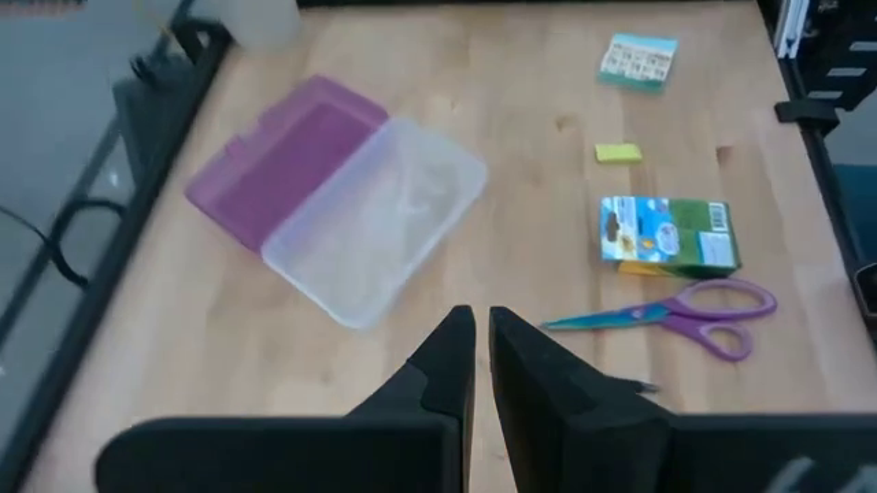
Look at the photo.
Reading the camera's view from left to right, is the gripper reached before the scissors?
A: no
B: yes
B: yes
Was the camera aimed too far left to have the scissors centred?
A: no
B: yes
B: yes
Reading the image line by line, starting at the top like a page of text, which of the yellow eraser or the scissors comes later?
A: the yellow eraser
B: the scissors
B: the scissors
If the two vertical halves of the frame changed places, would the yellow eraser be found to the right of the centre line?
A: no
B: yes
A: no
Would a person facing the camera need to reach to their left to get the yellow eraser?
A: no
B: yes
B: yes
